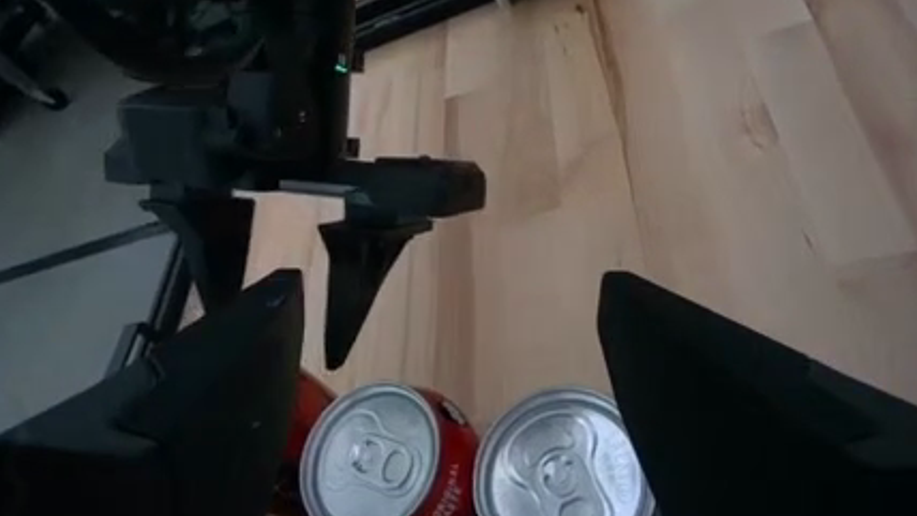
- Name the side of the red cola can near (393, 446) where the silver can near (564, 497) isn't, left or right.
= left
- Would moving the silver can near (564, 497) a bit to the left, as the camera sees it, bring it sideways closer to the red cola can near (393, 446)?
= yes
